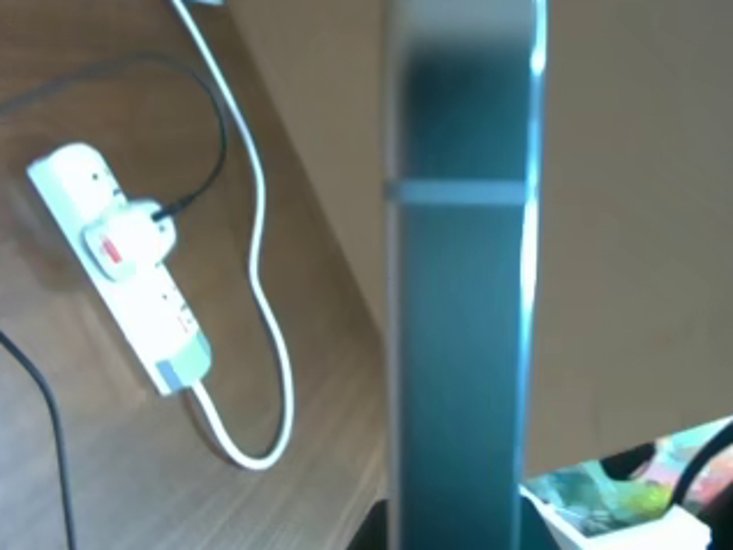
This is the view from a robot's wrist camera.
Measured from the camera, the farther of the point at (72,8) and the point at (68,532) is the point at (72,8).
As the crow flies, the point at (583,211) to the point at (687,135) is 14.9 centimeters.
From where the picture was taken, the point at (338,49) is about 92.1 centimeters away.
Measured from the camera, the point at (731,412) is 90.6 centimeters away.
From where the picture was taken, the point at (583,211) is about 88.9 centimeters away.
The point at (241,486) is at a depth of 66.5 centimeters.
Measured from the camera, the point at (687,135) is 83.0 centimeters away.
